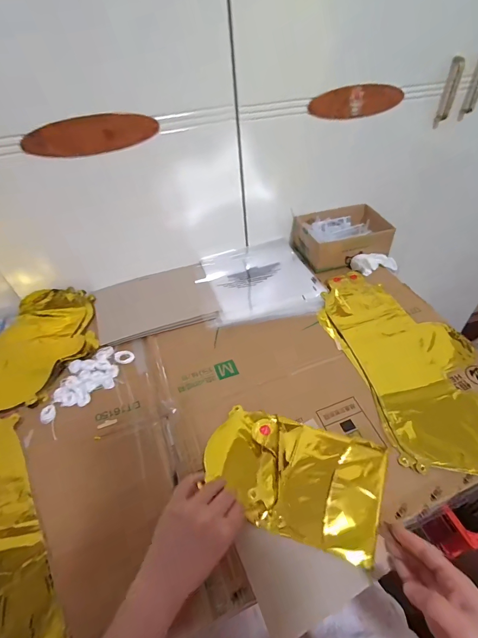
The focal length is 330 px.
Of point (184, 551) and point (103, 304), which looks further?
point (103, 304)

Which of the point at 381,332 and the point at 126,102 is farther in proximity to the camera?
the point at 126,102

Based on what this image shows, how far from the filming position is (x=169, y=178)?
62.6 cm

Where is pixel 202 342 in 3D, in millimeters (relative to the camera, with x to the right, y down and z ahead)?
(-61, 44, 582)

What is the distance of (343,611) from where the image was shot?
0.40 m

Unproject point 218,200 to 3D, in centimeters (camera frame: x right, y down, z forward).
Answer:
(-3.6, -23.6, 68.9)

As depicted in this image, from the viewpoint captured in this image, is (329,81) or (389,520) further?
(329,81)

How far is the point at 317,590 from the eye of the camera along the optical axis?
417mm

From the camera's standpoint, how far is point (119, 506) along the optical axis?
15.65 inches

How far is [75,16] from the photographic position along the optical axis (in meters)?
0.59

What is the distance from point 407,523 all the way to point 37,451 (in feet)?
1.59

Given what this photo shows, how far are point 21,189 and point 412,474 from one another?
2.333 feet

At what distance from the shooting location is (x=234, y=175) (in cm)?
66.3

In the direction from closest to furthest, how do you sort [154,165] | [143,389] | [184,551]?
[184,551] < [143,389] < [154,165]

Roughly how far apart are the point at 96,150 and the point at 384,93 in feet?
1.69

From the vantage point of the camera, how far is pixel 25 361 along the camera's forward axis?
66.9 centimetres

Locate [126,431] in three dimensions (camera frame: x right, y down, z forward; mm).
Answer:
(-156, 161, 476)

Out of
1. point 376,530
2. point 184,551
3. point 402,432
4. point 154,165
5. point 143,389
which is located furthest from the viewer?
point 154,165

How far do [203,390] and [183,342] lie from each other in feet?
0.34

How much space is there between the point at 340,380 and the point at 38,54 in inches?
28.25

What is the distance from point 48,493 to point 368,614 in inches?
17.45

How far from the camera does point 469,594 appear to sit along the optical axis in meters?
0.26

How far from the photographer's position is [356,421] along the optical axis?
0.46 metres
